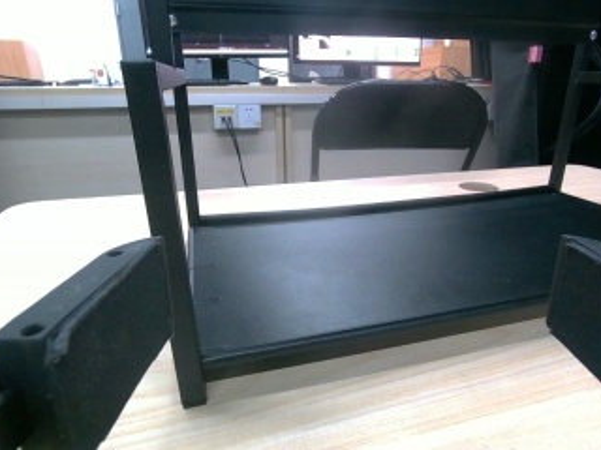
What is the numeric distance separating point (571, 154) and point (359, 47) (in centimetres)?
98.2

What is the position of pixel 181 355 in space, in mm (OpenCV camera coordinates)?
(-54, 59, 187)

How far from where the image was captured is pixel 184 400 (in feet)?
0.64

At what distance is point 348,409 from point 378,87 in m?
0.89

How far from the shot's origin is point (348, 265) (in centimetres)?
30.4

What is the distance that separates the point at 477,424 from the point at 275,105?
4.875 ft

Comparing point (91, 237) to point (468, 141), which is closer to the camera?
point (91, 237)

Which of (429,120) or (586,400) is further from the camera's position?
(429,120)

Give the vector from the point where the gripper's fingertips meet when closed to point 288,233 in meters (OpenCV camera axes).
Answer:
(-0.025, 0.000, 0.254)

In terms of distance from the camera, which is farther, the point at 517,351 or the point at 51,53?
the point at 51,53

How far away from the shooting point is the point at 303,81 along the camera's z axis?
1848 millimetres

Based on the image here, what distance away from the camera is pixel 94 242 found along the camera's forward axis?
40.1 cm

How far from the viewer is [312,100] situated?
156.2cm

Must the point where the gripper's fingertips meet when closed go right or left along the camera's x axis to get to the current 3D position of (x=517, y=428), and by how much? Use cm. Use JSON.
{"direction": "right", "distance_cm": 8.1}

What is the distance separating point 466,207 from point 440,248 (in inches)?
5.01

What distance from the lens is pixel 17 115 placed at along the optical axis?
1320 millimetres

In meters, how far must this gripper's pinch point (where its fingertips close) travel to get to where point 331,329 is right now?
0.12

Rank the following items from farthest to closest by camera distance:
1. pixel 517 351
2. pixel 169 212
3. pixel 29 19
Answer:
1. pixel 29 19
2. pixel 517 351
3. pixel 169 212

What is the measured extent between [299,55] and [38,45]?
250.1cm

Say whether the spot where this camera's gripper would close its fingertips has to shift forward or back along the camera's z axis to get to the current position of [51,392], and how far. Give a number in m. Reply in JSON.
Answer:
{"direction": "back", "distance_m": 0.056}

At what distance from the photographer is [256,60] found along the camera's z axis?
1.89 metres

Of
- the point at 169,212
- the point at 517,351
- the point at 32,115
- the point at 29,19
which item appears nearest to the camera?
the point at 169,212

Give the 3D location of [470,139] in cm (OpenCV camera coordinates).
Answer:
(46.7, -23.5, 109.9)

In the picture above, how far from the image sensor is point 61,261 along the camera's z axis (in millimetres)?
358

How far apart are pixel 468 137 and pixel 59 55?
3324mm

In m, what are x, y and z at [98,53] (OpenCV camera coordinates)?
(-1.571, -1.342, 3.246)

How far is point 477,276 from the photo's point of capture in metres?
0.28
